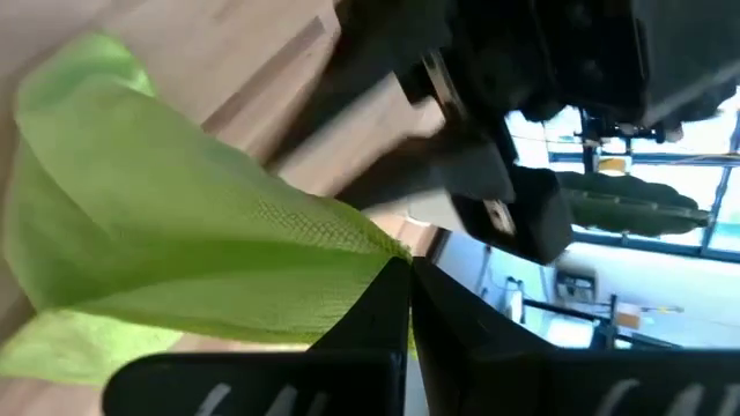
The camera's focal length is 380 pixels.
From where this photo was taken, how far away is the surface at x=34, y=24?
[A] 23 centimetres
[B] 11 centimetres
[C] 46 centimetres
A
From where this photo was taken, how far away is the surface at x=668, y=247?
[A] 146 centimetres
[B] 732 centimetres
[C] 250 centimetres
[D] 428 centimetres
D
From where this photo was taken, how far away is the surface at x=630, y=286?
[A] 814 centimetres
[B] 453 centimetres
B
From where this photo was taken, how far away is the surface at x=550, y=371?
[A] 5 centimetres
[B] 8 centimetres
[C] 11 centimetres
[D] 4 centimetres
D
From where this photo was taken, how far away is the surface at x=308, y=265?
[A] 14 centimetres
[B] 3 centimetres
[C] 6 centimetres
A
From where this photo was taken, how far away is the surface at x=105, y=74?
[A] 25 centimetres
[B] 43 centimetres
A
